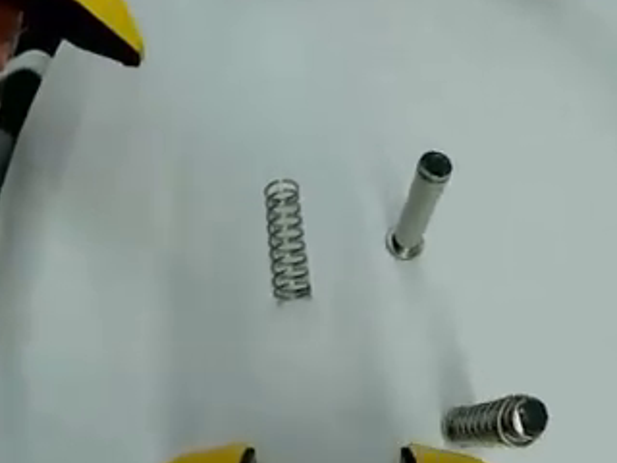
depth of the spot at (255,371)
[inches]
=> 5.9 inches
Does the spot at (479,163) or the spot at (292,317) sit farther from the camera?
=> the spot at (479,163)
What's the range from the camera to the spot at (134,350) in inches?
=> 6.0 inches
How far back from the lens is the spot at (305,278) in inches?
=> 6.6 inches
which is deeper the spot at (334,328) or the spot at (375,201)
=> the spot at (375,201)
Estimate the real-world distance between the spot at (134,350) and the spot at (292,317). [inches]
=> 2.7 inches
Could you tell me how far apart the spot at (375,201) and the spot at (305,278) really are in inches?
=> 2.0 inches
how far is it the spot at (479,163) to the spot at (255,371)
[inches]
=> 6.0 inches
